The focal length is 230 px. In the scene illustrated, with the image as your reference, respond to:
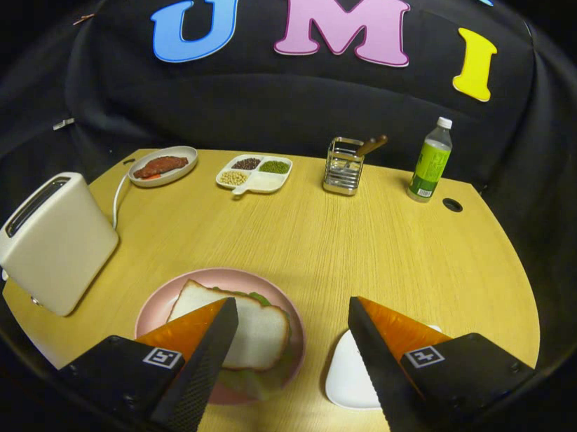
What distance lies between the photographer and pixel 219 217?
41.2 cm

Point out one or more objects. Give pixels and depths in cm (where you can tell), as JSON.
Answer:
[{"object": "green-labelled bottle", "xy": [430, 163], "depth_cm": 38.4}, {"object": "white tray", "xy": [348, 376], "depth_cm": 19.2}, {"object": "metal utensil holder", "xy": [344, 166], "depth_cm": 43.4}, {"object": "wooden table", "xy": [334, 232], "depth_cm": 38.1}, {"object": "pink plate", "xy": [154, 302], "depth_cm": 24.2}, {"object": "cream toaster", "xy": [57, 242]}]

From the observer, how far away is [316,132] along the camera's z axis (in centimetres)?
61.9

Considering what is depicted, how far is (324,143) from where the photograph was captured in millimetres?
639

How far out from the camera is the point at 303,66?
481 millimetres

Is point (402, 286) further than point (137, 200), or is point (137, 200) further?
point (137, 200)

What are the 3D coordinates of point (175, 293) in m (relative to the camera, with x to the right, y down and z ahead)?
(-0.150, 0.118, 0.262)

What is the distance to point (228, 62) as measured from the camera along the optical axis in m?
0.492

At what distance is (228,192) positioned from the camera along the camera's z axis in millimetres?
474

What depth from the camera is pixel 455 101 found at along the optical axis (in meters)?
0.454

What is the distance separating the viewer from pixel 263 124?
0.625m

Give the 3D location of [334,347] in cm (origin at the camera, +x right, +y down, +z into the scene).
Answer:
(5.3, 18.1, 22.8)

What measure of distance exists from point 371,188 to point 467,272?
0.289m

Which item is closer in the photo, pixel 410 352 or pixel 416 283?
pixel 410 352

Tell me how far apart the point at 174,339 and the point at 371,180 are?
51.6 centimetres

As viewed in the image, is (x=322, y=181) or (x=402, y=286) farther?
(x=322, y=181)

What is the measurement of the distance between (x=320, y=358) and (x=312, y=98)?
0.648 metres

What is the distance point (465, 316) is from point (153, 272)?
18.73 inches
